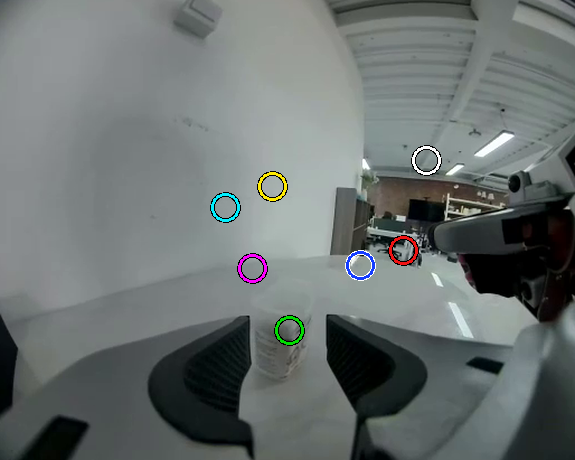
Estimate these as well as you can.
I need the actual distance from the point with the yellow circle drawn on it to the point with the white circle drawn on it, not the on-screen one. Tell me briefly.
About 483.2 centimeters.
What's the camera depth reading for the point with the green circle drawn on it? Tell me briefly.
Roughly 11.6 centimeters.
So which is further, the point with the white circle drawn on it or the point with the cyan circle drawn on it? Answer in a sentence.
It's the point with the white circle drawn on it.
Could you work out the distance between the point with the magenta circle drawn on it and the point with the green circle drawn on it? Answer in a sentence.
They're about 33.1 centimeters apart.
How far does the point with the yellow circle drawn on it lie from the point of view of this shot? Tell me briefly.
Depth: 53.2 centimeters.
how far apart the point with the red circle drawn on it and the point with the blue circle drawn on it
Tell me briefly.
Estimated: 433.2 centimeters.
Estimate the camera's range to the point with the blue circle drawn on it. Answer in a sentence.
I'd estimate 49.1 centimeters.
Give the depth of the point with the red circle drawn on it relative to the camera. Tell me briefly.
381.6 centimeters or so.
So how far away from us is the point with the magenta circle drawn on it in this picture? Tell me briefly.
Approximately 43.3 centimeters.
